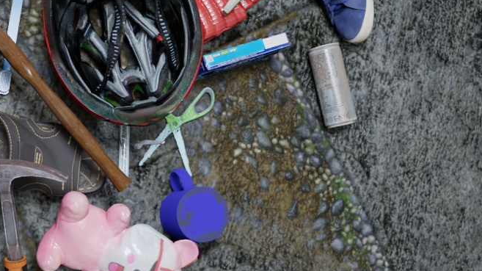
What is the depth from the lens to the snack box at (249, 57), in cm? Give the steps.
Edges: (200, 67), (289, 41)
Physical span across the view ≈ 14.6 cm
Span in pixels = sqrt((289 - 200)^2 + (67 - 41)^2) = 93 px
Focal length ≈ 670 px
Depth = focal length * physical span / span in pixels = 670 * 14.6 / 93 = 105.2 cm
